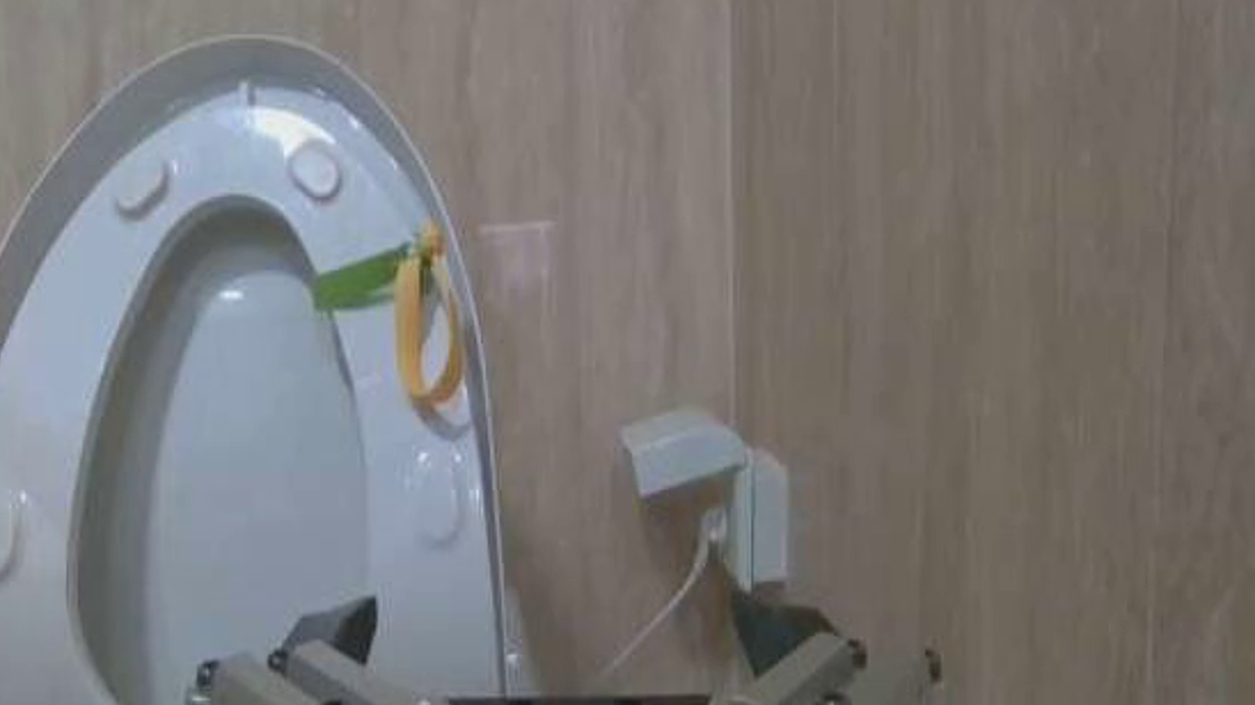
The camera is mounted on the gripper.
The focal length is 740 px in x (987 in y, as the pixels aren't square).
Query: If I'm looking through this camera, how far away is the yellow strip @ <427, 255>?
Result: 0.519m
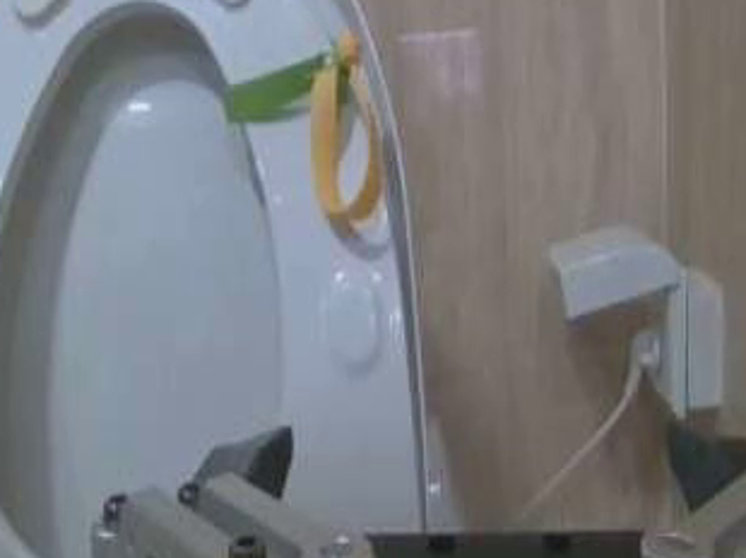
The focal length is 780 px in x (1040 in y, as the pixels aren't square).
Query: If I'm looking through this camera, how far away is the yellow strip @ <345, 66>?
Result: 0.519m
